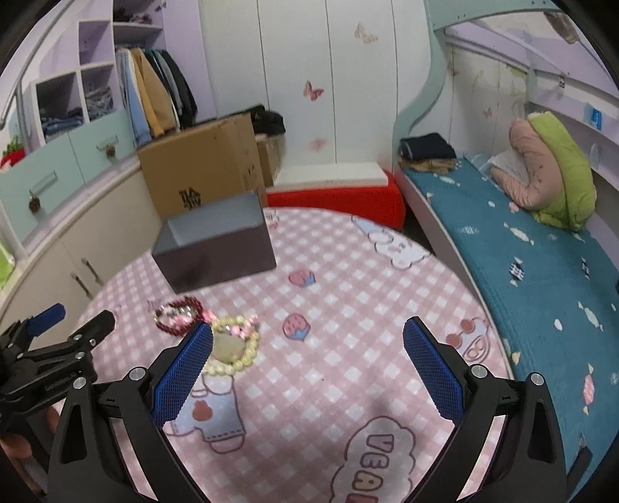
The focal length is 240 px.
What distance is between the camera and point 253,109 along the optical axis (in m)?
1.030

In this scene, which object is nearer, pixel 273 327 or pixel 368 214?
pixel 273 327

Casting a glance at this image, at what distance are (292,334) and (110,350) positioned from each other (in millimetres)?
240

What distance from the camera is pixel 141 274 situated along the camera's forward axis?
321mm

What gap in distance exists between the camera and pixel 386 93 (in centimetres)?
114.4

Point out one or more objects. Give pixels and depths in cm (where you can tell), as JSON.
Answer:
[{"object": "red bracelet", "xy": [180, 313]}, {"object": "blue sheet", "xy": [534, 266]}, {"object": "red bench", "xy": [336, 193], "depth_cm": 124.7}]

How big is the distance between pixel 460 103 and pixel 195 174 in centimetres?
162.7

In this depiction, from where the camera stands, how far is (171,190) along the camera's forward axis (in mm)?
875

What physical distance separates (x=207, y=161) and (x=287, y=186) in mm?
567

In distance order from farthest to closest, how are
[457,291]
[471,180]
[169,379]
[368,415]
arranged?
[471,180]
[457,291]
[368,415]
[169,379]

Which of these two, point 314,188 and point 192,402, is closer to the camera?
point 192,402

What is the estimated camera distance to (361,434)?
141mm

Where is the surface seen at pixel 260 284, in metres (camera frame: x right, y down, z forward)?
(-0.053, 0.032, 0.279)

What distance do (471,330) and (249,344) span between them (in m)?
0.220

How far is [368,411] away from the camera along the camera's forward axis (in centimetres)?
15.6

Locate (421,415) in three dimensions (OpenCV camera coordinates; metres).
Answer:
(0.092, 0.125, 0.143)

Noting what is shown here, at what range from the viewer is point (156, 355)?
21.0cm

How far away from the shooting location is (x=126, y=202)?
75.5 centimetres
